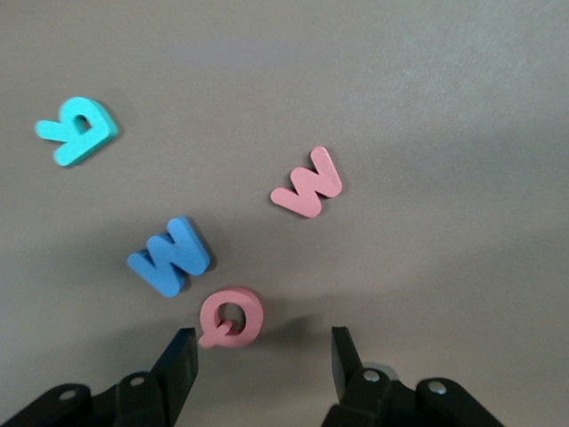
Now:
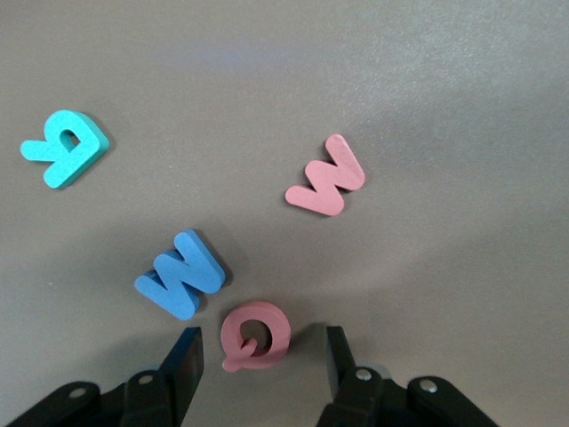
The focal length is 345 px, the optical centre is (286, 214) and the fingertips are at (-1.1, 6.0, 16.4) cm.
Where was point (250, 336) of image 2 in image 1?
[226, 317]
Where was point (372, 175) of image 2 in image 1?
[349, 186]
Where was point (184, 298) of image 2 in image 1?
[171, 277]
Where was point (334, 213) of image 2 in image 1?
[312, 215]
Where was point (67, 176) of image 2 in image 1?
[76, 156]
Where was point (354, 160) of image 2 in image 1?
[334, 171]
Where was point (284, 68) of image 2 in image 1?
[281, 83]
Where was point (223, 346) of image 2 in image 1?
[201, 324]
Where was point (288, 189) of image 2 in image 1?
[274, 190]
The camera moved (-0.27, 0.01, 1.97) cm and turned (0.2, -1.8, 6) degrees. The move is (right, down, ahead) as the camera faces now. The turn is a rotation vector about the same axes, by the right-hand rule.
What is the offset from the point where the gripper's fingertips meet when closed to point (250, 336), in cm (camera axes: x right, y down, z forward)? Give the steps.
Match in image 1: (226, 317)
Lens distortion: small
With the camera's turn undone = (226, 317) rotated by (-0.2, 1.8, -6) degrees = (248, 323)
Shift in y = 323 - 336 = -13 px
Pixels from centre = 323 - 214 = 109 px
Depth = (focal length * move down - pixels from centre * move ahead) / shift = (345 * 0.01 - 109 * 1.97) / (-13) = (3.45 - 214.73) / (-13) = -211.28 / (-13) = 16.3 cm
Right of the camera = (x - centre x) * depth / focal length = (250 - 286) * 16.3 / 345 = -1.7 cm
Down from the camera = (y - centre y) * depth / focal length = (336 - 214) * 16.3 / 345 = 5.8 cm
Offset = (right, down, depth) - fingertips = (-1.7, 5.8, 16.3) - (-1.1, 6.0, 16.4) = (-0.6, -0.2, -0.1) cm
Between the fingers? yes
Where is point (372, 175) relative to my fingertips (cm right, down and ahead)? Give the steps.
Match in image 1: (349, 186)
Lens distortion: small
With the camera's turn undone = (349, 186) rotated by (-0.2, 1.8, -6) degrees = (357, 180)
Shift in x = 357 - 372 = -15 px
Pixels from centre = 357 - 286 = 71 px
Depth = (focal length * move right - pixels from centre * move ahead) / shift = (345 * (-0.27) - 71 * 1.97) / (-15) = (-93.15 - 139.87) / (-15) = -233.02 / (-15) = 15.5 cm
Right of the camera = (x - centre x) * depth / focal length = (372 - 286) * 15.5 / 345 = 3.9 cm
Down from the camera = (y - centre y) * depth / focal length = (175 - 214) * 15.5 / 345 = -1.8 cm
Offset = (right, down, depth) - fingertips = (3.9, -1.8, 15.5) - (-1.1, 6.0, 16.4) = (5.0, -7.8, -0.9) cm
Between the fingers? no
